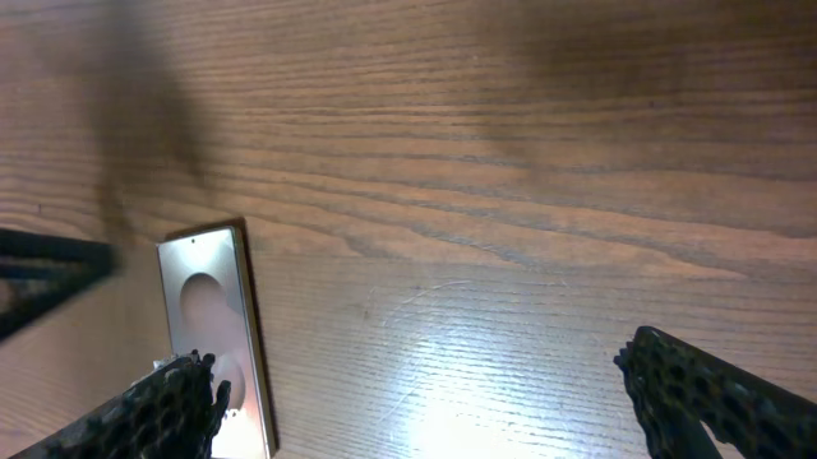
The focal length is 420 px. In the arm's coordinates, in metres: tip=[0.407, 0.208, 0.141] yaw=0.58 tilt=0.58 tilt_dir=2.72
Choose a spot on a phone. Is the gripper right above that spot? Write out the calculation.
Phone: at (202, 259)
Where the gripper would land: (493, 302)
Gap right in the image ~ -0.202 m
Gap up in the image ~ 0.021 m
Image right, in the arm's axes = (cos(yaw), sin(yaw)) = (cos(0.58), sin(0.58)) = (0.836, 0.548)
Image up, in the arm's axes = (-sin(yaw), cos(yaw)) = (-0.548, 0.836)
Move = gap right * image right + gap up * image up = -0.202 * (0.836, 0.548) + 0.021 * (-0.548, 0.836) = (-0.180, -0.093) m
Target = tip + move = (0.407, 0.208) + (-0.180, -0.093) = (0.227, 0.115) m
Length of the move = sqrt((-0.180)**2 + (-0.093)**2) = 0.203 m
Lined up (within 0.02 m)? 0.203 >= 0.02, so no
